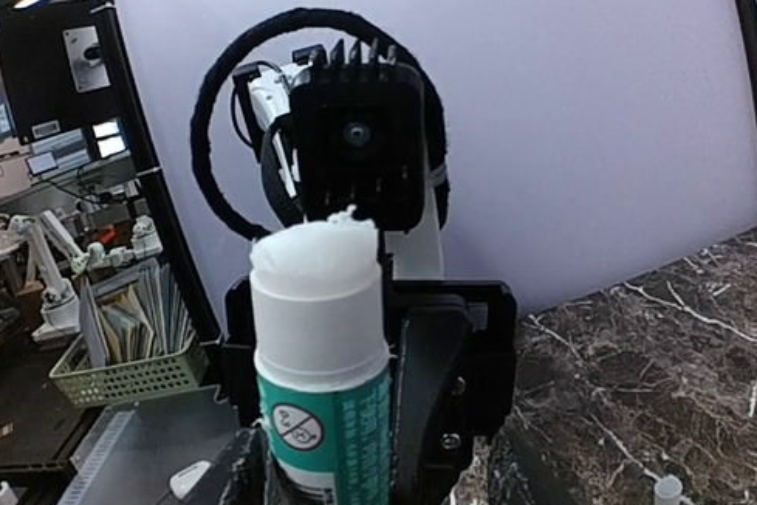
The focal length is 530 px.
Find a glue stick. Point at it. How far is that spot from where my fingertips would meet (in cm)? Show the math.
Where the fingertips would meet: at (376, 452), depth ≈ 9.4 cm
Glue stick: at (321, 355), depth ≈ 7.8 cm
Ahead = object depth - fingertip depth = 7.8 - 9.4 = -1.6 cm
Right of the fingertips ≈ -0.8 cm
Down from the fingertips ≈ -2.6 cm
Distance = √(ahead² + right² + down²) = √((-1.6)² + (-0.8)² + (-2.6)²) = 3.2 cm
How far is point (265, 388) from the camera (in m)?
0.083
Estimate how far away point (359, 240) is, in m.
0.083
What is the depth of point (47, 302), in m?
1.126
